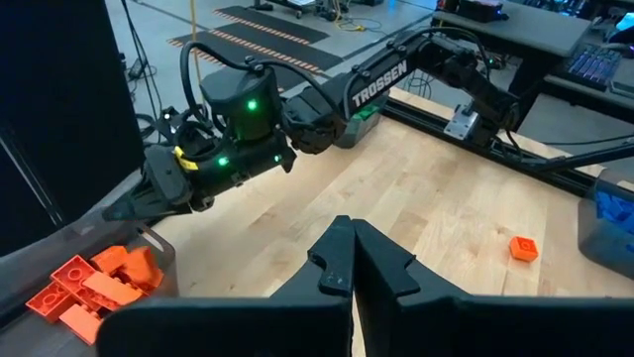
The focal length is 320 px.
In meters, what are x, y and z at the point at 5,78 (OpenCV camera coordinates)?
(-1.066, -0.349, 1.078)

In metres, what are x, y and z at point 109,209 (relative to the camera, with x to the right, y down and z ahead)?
(-0.234, 0.031, 0.354)

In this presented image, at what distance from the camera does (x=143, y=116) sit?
2.201 m

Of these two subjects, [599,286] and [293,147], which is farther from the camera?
[599,286]

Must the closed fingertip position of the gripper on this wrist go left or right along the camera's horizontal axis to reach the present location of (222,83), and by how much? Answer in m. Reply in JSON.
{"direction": "left", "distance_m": 0.112}

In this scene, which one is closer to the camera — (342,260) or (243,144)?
(342,260)

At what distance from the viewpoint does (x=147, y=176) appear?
346 millimetres

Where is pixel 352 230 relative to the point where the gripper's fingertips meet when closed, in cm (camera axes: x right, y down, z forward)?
(-0.1, -0.5, -1.6)

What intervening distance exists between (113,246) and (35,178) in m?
1.184

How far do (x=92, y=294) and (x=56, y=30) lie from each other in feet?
4.229

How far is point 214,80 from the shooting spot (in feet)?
1.111

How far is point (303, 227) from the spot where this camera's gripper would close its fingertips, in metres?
0.427

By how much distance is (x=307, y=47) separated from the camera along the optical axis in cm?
356.7

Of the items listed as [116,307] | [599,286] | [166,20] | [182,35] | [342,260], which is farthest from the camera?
[166,20]

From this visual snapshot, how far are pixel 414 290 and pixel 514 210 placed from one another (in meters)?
0.675

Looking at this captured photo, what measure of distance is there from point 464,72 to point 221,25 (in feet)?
12.884

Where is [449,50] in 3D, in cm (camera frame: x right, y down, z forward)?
(18.5, -18.8, 45.5)

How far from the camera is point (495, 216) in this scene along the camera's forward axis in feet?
1.994

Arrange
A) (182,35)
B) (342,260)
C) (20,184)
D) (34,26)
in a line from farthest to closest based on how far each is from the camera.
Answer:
(182,35), (20,184), (34,26), (342,260)

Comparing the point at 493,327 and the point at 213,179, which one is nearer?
the point at 493,327

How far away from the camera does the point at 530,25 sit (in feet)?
3.801

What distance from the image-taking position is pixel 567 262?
0.544 metres

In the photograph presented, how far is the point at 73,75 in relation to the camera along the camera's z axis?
1.287m

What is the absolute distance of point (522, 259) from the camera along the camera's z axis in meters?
0.532

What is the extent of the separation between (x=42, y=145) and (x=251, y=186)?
3.901ft

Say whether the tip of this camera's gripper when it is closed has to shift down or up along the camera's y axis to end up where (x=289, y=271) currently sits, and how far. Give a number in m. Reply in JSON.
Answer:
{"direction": "down", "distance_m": 0.111}

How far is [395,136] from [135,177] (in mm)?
1489
